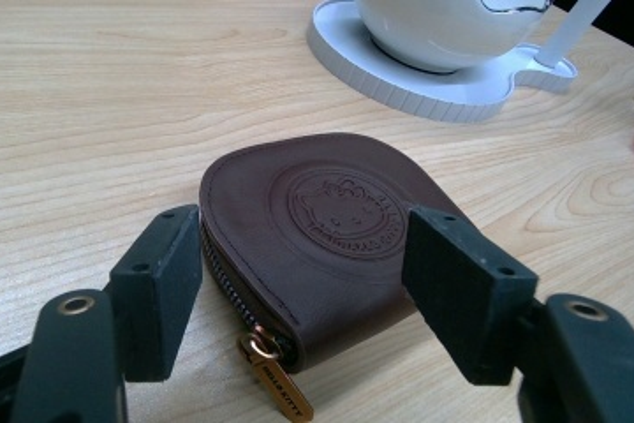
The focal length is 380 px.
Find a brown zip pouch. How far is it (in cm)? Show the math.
Pixel: (309, 198)
Endpoints: (217, 162), (388, 324)
Size in pixels = √((388 − 217)² + (324 − 162)²) = 236 px
True size ≈ 8.4 cm
Depth = focal length × true size ÷ size in pixels = 380 × 8.4 ÷ 236 = 13.5 cm
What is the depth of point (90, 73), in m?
0.216
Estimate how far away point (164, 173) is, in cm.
17.9
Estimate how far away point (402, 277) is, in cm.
12.4
